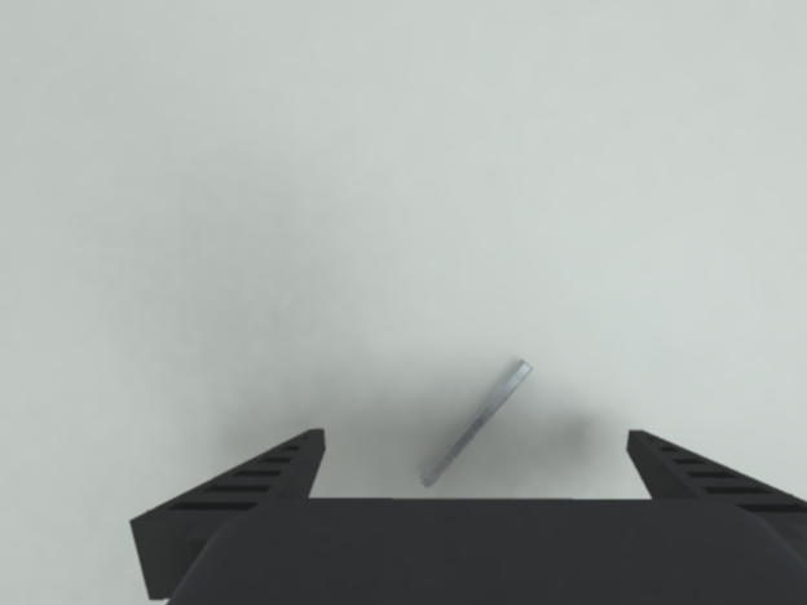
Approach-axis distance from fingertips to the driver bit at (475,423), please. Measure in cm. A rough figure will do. 2
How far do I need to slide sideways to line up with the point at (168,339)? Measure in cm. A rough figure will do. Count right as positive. -12
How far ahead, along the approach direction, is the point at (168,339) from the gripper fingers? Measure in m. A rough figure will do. 0.04
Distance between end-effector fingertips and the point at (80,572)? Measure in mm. 175
